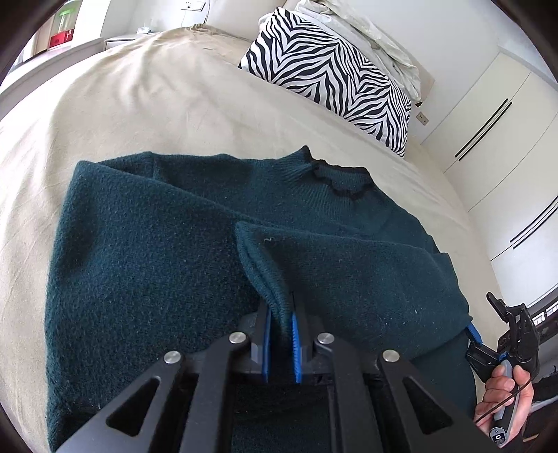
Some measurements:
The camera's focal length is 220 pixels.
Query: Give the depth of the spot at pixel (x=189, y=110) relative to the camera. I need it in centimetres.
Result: 21.1 cm
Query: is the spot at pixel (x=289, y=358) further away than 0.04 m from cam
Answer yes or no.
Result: Yes
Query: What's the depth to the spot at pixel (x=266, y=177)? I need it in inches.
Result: 7.5 in
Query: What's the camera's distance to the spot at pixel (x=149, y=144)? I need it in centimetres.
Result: 15.6 cm
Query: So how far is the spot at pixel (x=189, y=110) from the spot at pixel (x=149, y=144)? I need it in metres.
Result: 0.091 m
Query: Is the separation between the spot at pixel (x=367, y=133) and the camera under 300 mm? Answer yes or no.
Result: No
